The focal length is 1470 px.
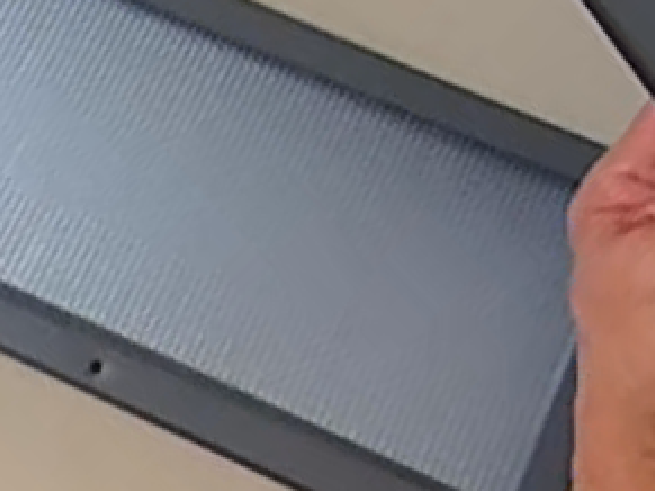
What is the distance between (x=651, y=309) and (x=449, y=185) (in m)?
0.207

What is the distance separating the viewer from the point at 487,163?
1.917 ft

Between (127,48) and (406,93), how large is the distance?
0.119 meters

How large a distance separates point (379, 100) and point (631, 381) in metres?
0.230

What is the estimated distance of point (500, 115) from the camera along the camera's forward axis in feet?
1.928

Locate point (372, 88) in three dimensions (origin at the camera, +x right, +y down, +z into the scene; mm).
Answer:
(18, -64, 596)

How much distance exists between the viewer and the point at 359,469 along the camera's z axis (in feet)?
1.873

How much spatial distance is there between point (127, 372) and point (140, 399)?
1.2 centimetres

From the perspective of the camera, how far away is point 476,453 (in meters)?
0.569

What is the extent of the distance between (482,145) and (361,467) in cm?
13.5

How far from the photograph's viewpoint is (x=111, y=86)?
609mm

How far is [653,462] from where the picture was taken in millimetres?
392

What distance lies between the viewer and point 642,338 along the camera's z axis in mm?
388

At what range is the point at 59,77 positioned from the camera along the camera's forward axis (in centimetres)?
61.1

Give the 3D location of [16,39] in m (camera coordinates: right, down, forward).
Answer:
(-0.131, -0.087, 0.614)

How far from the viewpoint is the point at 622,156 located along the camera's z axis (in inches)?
16.58

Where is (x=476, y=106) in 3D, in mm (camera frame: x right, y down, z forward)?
(60, -56, 588)
